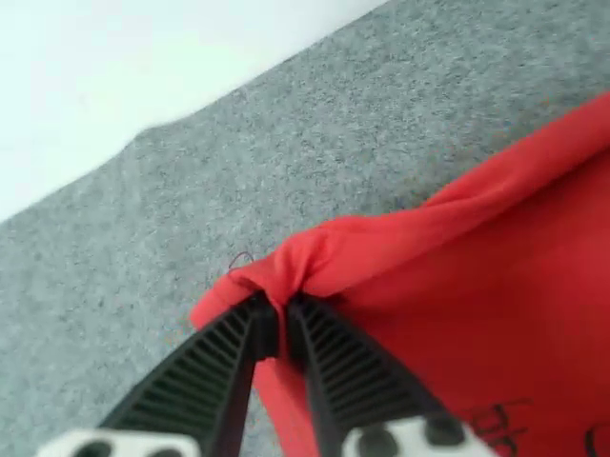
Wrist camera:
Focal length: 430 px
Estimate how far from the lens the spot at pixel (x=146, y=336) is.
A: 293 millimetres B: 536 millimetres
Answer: A
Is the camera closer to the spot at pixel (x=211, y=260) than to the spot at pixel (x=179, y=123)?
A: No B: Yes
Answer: B
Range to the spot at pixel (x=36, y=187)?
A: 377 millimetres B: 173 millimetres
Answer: A
